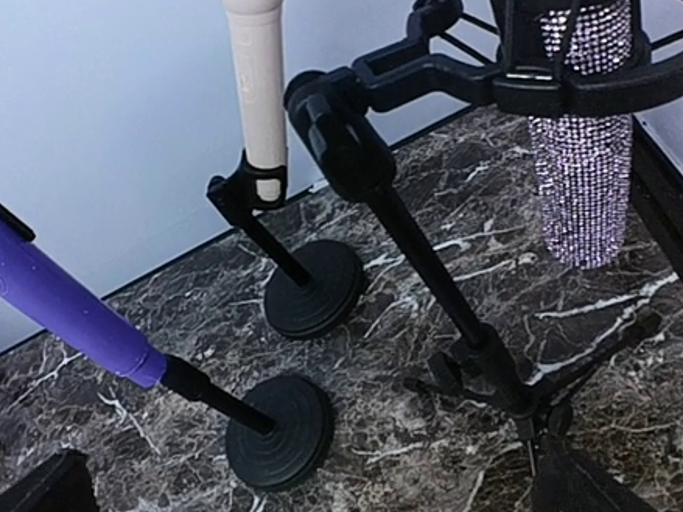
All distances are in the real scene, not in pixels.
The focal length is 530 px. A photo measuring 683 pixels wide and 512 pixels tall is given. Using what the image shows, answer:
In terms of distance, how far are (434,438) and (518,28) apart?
0.33 meters

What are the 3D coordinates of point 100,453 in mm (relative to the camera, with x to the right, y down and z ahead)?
(-283, 240, 563)

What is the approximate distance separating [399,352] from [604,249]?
27.3 centimetres

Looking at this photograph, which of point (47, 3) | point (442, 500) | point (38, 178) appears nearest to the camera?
point (442, 500)

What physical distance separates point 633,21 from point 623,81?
0.145 feet

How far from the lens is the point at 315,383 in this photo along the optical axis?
1.567 feet

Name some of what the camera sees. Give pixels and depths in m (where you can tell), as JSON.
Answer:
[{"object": "black shock-mount ring", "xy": [451, 78]}, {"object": "beige microphone", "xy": [254, 59], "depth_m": 0.327}, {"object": "tripod stand", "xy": [492, 378], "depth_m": 0.259}, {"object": "glittery silver microphone", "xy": [559, 30]}]

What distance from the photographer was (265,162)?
0.39 metres

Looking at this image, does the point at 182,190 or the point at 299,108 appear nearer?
the point at 299,108

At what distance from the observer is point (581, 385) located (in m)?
0.33

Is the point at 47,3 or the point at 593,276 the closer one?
the point at 593,276

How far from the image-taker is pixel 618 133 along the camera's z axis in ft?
0.51

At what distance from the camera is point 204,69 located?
1.778ft

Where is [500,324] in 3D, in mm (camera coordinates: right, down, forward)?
(128, 56, 416)

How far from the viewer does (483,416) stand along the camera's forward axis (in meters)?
0.38

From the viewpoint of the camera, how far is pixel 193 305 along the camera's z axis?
2.077 ft

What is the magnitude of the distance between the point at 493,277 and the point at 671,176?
20.1cm

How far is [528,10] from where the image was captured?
0.12m
